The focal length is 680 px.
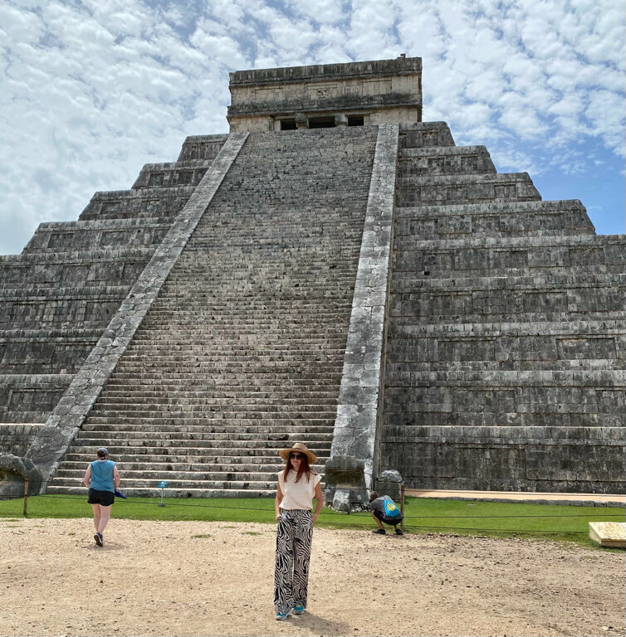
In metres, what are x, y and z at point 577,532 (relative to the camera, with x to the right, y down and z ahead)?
(3.30, 2.68, 8.47)

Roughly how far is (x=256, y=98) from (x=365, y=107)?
472 centimetres

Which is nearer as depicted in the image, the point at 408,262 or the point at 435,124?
the point at 408,262

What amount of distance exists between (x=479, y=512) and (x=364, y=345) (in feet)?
15.3

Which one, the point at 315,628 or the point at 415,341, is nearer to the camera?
the point at 315,628

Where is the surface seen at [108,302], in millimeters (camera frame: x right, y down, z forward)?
(-5328, -421, 17688)

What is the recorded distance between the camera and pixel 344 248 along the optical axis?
1767 centimetres

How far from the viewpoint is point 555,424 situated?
13414mm

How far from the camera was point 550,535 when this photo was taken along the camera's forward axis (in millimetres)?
8359

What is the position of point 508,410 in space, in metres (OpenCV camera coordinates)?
(3.95, 1.87, 13.74)

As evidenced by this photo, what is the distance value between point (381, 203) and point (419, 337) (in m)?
5.56

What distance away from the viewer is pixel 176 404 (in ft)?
43.4

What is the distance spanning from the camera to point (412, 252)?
1773cm

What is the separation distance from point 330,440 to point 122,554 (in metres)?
5.44

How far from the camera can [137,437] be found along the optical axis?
12453mm

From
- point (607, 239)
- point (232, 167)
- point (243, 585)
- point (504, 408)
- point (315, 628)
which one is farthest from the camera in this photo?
point (232, 167)

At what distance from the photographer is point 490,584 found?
19.6ft

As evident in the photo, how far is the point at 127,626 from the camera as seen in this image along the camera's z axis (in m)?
4.68

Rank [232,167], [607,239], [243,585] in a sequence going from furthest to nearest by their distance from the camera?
[232,167], [607,239], [243,585]

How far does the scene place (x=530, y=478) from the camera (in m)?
12.7

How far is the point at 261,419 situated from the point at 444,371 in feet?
13.6

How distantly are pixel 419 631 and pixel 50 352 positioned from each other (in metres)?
14.2

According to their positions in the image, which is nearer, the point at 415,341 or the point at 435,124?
the point at 415,341
